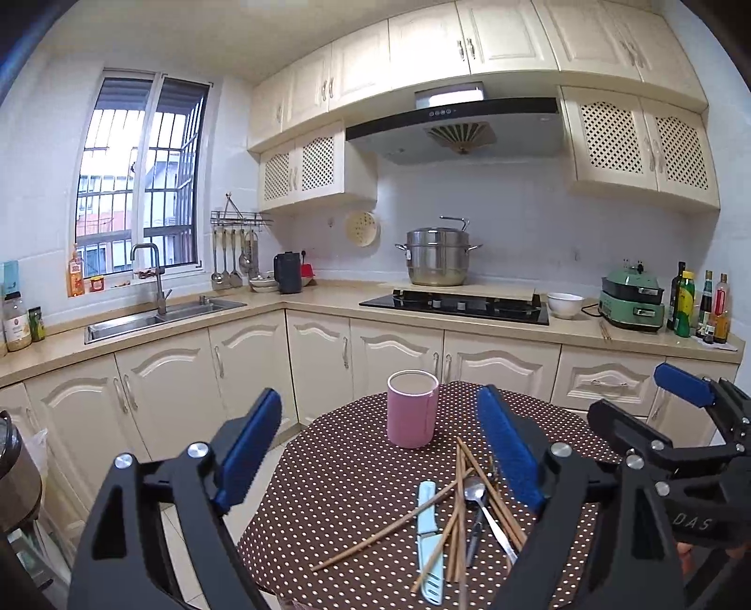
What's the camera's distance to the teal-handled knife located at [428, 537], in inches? That's 10.1 inches.
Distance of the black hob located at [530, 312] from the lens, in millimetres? Roughly 1022 millimetres from the viewpoint.
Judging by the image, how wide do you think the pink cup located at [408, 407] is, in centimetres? I'd say 7.8 centimetres.
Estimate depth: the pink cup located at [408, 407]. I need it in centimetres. 41.7 centimetres or so.
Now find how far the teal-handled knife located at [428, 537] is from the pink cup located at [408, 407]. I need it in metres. I'd say 0.199 metres.
